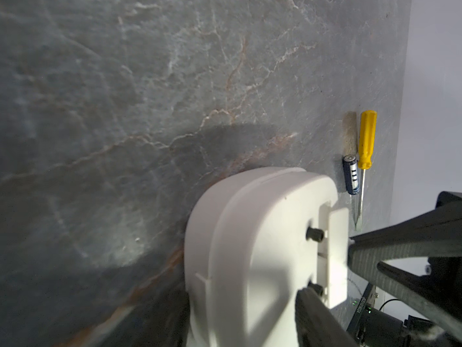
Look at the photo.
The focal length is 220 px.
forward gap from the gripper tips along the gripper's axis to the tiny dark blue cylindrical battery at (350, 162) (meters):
0.158
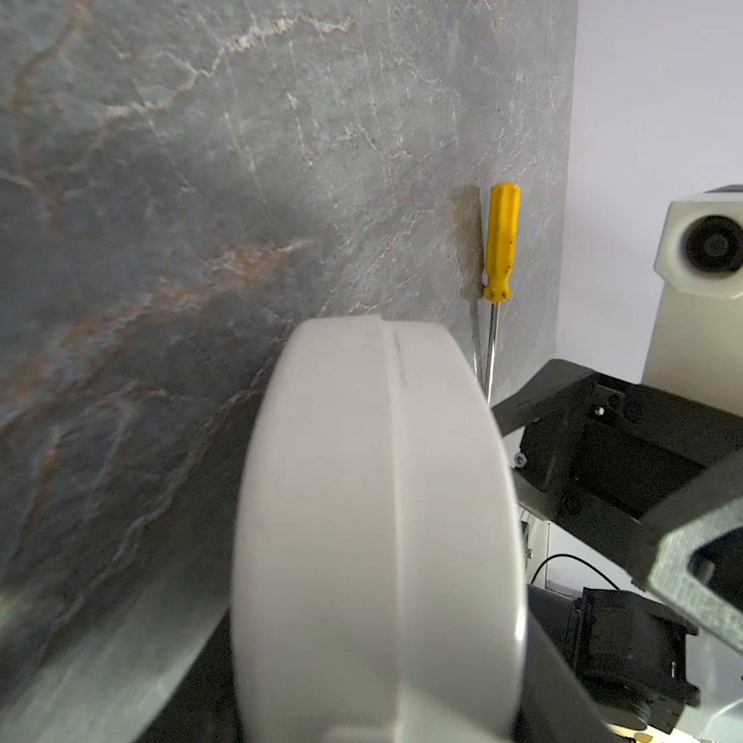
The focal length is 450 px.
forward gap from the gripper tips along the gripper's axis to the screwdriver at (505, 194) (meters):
0.207
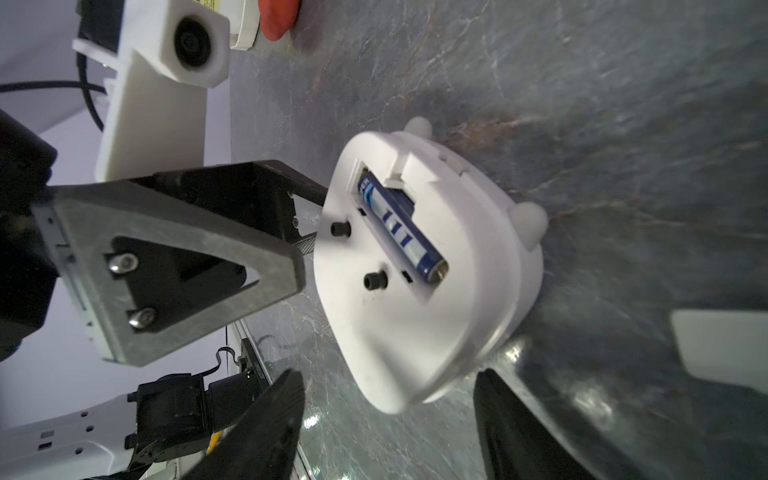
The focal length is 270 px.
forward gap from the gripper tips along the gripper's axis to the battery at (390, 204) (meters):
0.028
